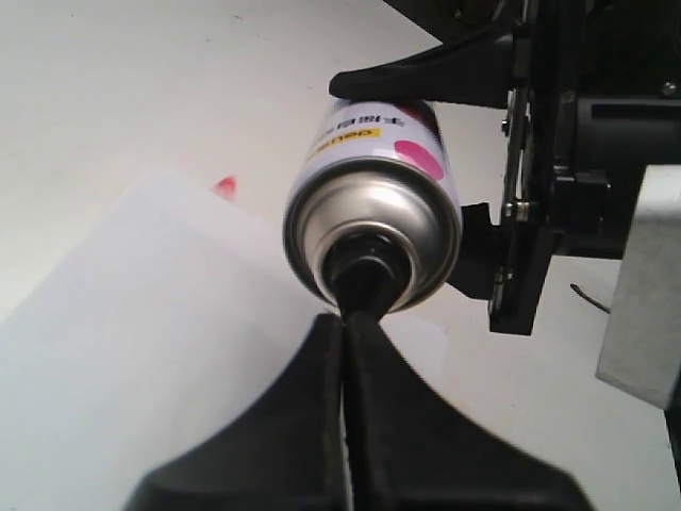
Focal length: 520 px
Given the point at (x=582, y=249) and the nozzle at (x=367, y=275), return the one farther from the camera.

The point at (x=582, y=249).

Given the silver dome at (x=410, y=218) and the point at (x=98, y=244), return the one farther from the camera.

The point at (x=98, y=244).

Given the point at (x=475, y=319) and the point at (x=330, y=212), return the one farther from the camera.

The point at (x=475, y=319).

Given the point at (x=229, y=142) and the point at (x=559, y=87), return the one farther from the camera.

The point at (x=229, y=142).

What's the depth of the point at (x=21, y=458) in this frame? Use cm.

About 22 cm.

